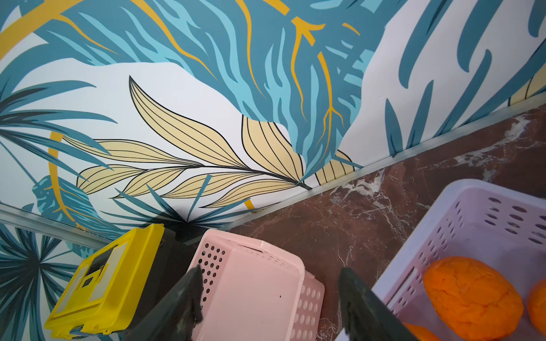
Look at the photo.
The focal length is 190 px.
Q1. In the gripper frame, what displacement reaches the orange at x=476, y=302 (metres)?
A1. In the end effector's own frame, reaching the orange at x=476, y=302 takes a move of 0.169 metres to the right, 0.073 metres down and 0.033 metres forward.

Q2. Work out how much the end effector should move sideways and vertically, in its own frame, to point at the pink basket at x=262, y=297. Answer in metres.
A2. To center the pink basket at x=262, y=297 on the tool axis, the gripper moves 0.011 metres to the left and 0.254 metres down.

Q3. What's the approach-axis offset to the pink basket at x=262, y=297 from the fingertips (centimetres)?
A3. About 14.4 centimetres, forward only.

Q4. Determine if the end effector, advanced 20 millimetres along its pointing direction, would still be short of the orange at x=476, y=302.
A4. Yes

